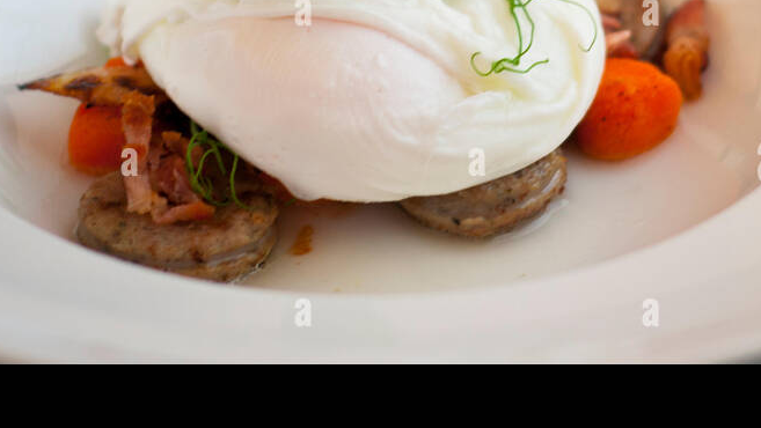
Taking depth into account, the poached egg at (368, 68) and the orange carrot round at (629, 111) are 51 millimeters apart.
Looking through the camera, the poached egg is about 336 millimeters away.
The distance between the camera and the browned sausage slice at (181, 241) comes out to 327 millimeters.
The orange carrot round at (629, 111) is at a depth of 358 millimeters.
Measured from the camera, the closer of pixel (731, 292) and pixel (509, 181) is pixel (731, 292).
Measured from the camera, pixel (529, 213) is 344 millimeters away.
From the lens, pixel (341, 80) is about 335 millimeters away.
